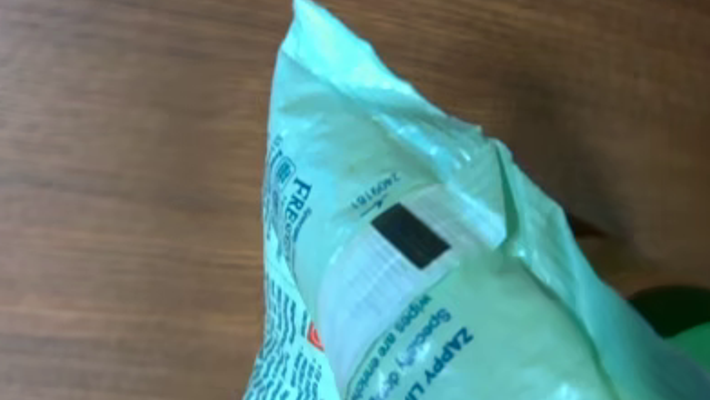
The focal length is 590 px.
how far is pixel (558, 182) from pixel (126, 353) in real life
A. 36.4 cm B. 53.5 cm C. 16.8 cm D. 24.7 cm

C

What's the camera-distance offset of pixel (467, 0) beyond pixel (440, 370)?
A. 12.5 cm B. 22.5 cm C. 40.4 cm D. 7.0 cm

A

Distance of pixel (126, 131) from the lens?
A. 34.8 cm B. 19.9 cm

B

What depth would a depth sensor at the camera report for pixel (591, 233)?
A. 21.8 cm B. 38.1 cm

A

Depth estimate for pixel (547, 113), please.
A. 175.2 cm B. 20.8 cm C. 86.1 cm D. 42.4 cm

B

